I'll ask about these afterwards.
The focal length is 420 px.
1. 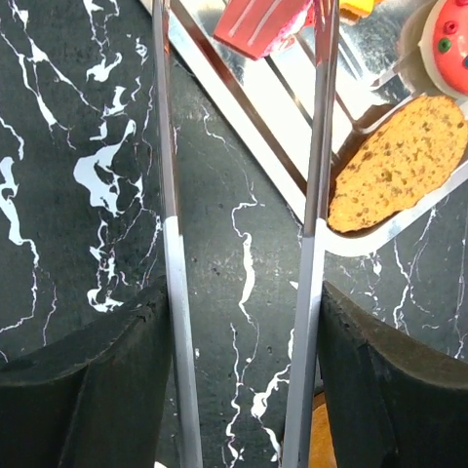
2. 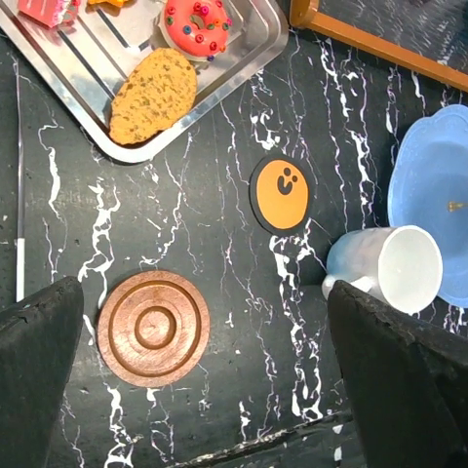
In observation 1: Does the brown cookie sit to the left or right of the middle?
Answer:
Right.
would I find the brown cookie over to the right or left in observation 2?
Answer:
Left.
